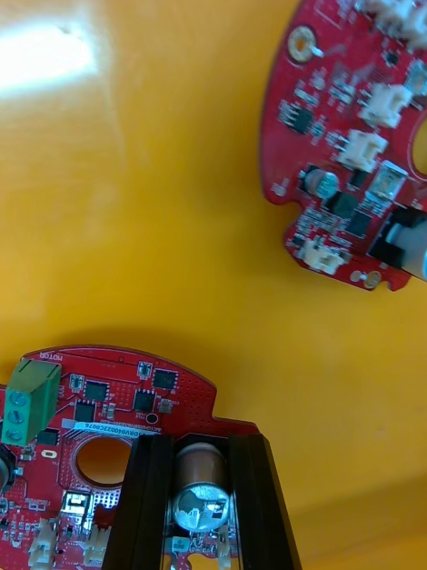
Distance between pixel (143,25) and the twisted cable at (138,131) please I can't find the twisted cable in this picture.
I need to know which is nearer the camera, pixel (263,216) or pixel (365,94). Pixel (365,94) is nearer the lens.
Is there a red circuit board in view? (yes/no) Yes
